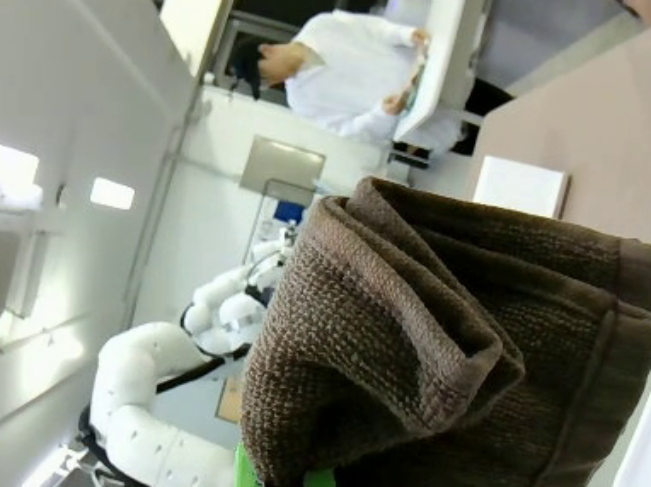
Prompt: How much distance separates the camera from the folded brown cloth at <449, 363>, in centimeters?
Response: Its depth is about 10.7cm.

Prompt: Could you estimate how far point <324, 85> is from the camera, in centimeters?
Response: The depth is 237.1cm.

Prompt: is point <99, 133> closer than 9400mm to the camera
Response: Yes.

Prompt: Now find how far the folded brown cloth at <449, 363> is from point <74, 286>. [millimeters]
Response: ~4376mm

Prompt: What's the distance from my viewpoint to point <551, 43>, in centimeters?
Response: 317.5cm or so.

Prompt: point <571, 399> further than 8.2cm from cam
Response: Yes.

